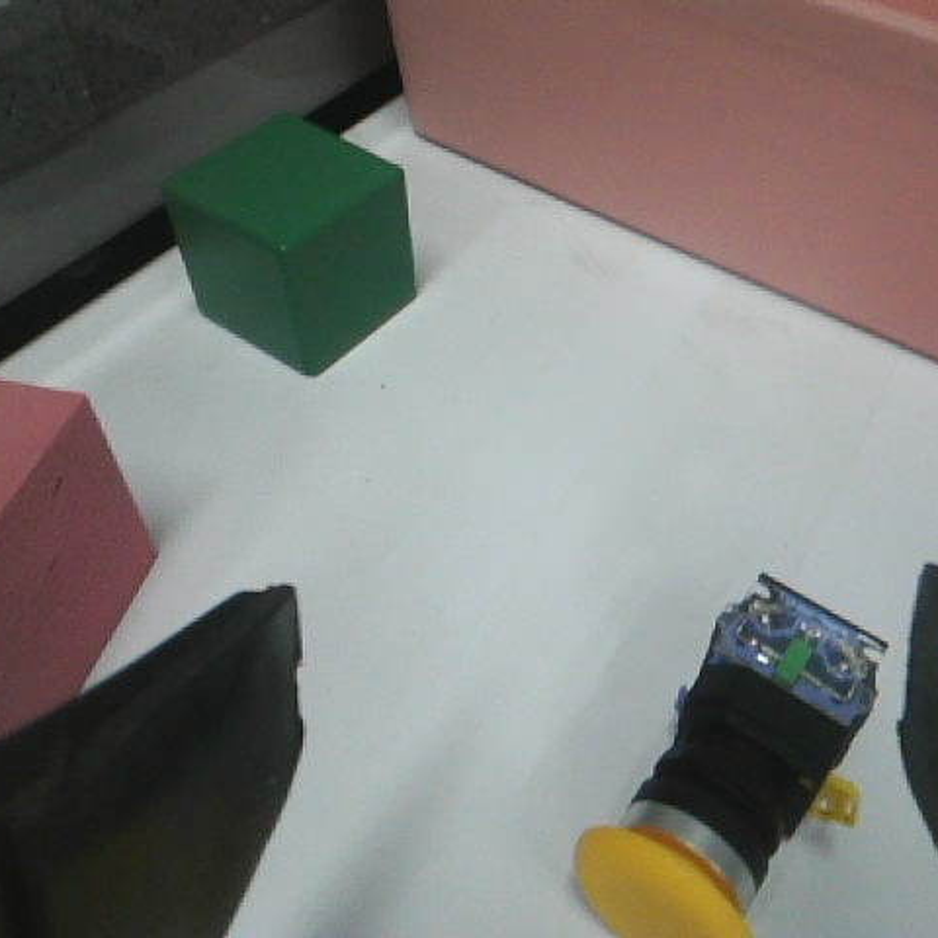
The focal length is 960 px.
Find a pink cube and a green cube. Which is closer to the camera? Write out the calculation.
Pink cube: pixel (63, 548), depth ≈ 20.6 cm
Green cube: pixel (290, 219), depth ≈ 26.3 cm
Compare the depths: 20.6 < 26.3
Closer: pink cube
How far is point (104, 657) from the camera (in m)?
0.229
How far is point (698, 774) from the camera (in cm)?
18.9
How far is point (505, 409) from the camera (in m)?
0.289
